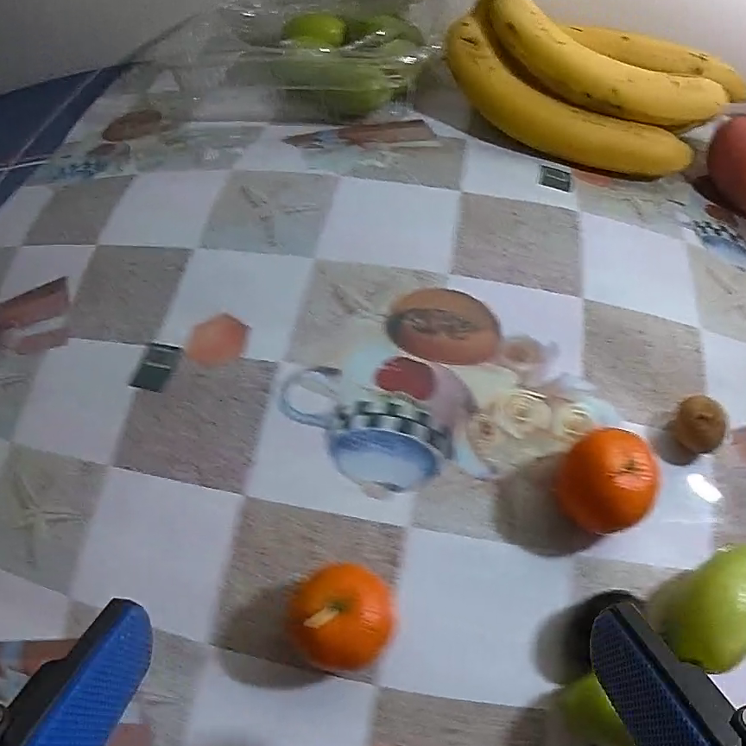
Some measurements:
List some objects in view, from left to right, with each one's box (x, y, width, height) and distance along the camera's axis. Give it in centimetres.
1. green pear: [270, 44, 136, 77], 27.3 cm
2. green pear: [282, 12, 64, 35], 30.4 cm
3. green pear: [345, 14, 79, 32], 28.6 cm
4. green pear: [370, 39, 53, 52], 25.8 cm
5. yellow banana: [446, 0, 246, 177], 25.7 cm

